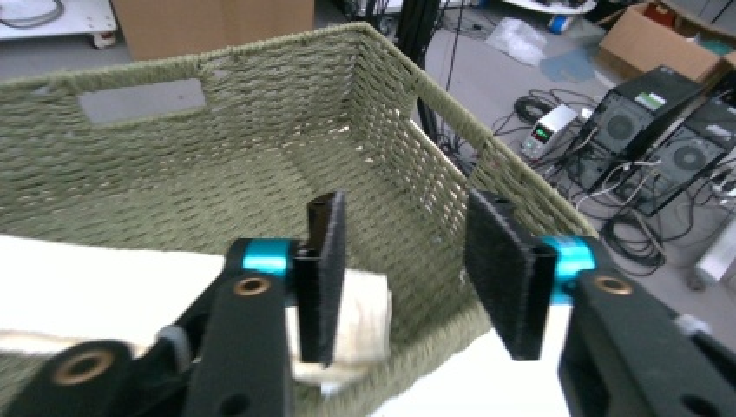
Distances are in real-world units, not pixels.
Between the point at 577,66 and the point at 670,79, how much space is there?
84.1 cm

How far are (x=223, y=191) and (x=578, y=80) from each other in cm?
217.3

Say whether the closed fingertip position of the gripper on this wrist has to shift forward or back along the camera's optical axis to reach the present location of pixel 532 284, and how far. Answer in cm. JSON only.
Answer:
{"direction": "back", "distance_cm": 3.6}

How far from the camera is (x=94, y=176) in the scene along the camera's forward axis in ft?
0.977

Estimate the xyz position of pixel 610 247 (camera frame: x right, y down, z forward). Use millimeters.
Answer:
(816, 133, 1261)

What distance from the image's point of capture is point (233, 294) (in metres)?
0.066

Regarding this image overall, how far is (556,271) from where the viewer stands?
76 millimetres

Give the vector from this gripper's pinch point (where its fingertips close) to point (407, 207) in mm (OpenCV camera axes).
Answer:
(28, -7, 238)

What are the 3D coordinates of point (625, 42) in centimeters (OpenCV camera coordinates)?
(135.9, -87.1, 197.1)

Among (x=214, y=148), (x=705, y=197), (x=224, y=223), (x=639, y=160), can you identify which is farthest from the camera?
(x=705, y=197)

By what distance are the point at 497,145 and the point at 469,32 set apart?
216.6 centimetres

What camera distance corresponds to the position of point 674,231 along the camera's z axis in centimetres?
136.2

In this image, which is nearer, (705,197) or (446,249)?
(446,249)

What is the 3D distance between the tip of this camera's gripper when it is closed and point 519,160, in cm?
15.9

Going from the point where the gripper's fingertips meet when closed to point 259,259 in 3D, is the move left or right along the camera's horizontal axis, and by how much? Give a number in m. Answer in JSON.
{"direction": "left", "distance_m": 0.031}

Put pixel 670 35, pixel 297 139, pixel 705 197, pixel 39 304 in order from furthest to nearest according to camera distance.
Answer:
pixel 670 35 → pixel 705 197 → pixel 297 139 → pixel 39 304

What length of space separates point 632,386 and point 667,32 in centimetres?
242.9

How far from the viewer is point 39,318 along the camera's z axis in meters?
0.234

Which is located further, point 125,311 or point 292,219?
point 292,219

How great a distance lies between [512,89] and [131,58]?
1700 millimetres

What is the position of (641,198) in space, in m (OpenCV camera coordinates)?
(0.993, -0.033, 1.358)

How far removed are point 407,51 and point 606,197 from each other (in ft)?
3.038

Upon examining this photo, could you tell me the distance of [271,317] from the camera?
0.199ft

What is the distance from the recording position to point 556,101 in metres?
1.817

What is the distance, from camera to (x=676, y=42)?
179.7cm

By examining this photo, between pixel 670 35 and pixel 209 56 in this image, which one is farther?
pixel 670 35

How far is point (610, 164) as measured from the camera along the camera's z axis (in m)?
1.311
